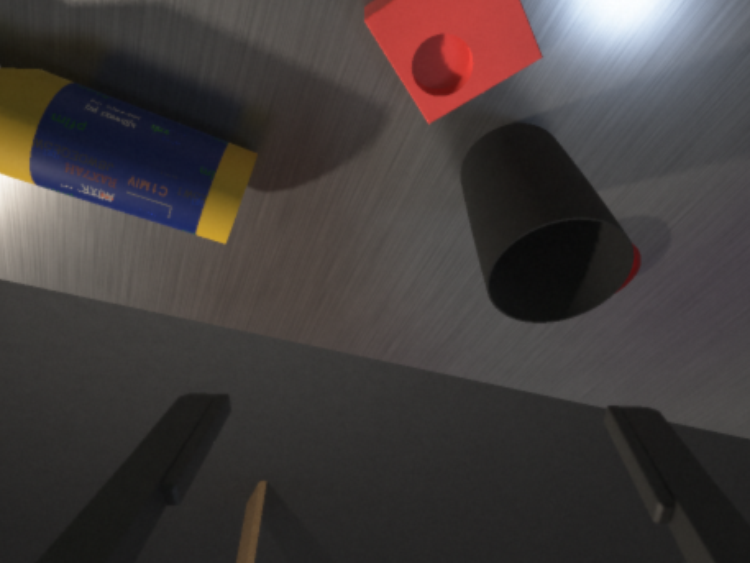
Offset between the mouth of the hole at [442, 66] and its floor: 1 cm
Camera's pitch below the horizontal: 45°
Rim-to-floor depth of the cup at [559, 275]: 9 cm
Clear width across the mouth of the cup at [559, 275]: 6 cm
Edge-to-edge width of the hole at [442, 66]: 3 cm
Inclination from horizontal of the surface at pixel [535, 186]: 89°
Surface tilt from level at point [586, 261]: 89°
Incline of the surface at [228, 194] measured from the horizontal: 37°
